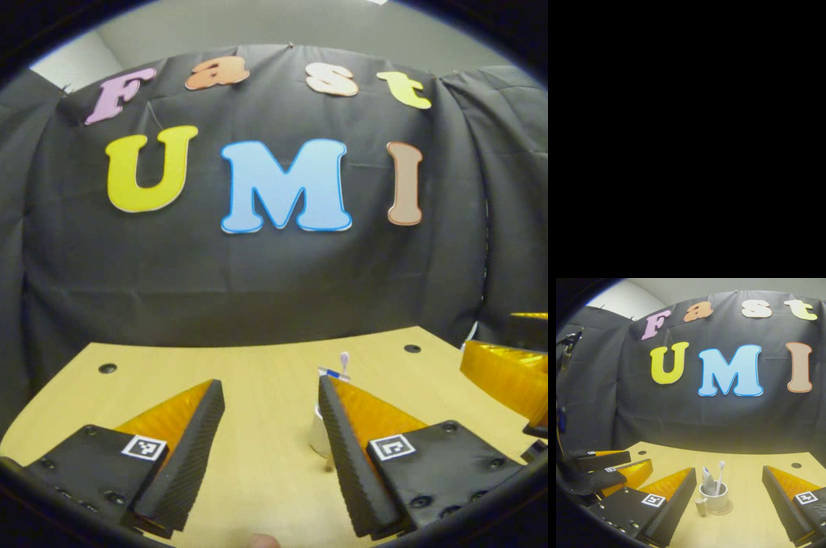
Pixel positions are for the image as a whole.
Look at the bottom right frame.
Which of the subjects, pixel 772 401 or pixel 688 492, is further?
pixel 772 401

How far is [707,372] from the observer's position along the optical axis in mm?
676

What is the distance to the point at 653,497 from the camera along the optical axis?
77 mm

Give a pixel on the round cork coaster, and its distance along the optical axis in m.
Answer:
[726,510], 0.287 m

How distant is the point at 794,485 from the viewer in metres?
0.069

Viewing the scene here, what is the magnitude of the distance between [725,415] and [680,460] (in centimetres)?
35.5

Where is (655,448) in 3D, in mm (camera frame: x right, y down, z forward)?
(-236, 249, 787)

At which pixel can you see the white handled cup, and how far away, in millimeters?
(714, 499), 273 millimeters

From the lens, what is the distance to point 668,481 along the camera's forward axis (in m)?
0.115

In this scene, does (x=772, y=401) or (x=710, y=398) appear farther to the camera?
(x=710, y=398)

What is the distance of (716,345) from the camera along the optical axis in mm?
638

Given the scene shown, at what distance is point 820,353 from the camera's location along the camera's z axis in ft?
1.170

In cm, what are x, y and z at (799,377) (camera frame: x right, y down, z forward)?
(49.1, -19.5, 43.6)

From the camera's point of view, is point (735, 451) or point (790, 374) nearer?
point (790, 374)

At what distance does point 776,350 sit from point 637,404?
96.9 cm

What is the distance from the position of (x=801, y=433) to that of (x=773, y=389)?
0.311 metres

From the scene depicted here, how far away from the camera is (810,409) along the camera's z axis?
43.6 centimetres

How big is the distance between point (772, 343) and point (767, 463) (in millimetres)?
697

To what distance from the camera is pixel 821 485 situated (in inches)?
8.99
